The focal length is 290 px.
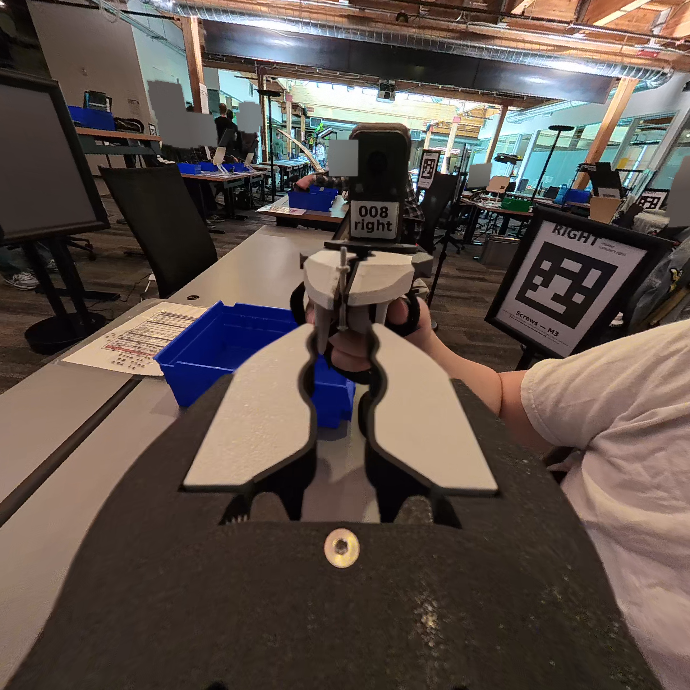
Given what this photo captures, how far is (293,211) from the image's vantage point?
1832 mm

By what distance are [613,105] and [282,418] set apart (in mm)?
7846

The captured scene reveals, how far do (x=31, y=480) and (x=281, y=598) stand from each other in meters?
0.50

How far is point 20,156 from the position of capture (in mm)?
615

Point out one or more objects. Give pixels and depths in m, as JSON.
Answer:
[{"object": "grey counter", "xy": [72, 425], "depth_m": 0.422}, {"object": "single small nut", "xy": [344, 268], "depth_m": 0.132}]

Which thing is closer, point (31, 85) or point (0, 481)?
point (0, 481)

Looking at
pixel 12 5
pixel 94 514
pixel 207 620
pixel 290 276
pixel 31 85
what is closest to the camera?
pixel 207 620

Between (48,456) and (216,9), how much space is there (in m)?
6.24

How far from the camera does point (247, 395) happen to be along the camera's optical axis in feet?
0.28

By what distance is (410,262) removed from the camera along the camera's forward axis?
0.532ft

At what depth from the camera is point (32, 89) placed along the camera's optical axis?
611mm

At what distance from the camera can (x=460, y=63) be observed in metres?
4.67

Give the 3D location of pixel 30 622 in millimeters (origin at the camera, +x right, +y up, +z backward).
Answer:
(-273, -241, -251)

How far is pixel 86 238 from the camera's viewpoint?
3240mm

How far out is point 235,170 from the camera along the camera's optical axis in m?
4.62

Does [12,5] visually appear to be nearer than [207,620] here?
No

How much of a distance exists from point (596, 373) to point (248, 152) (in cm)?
593.0

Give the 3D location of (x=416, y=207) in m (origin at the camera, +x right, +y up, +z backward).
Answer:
(0.522, 1.003, -2.119)
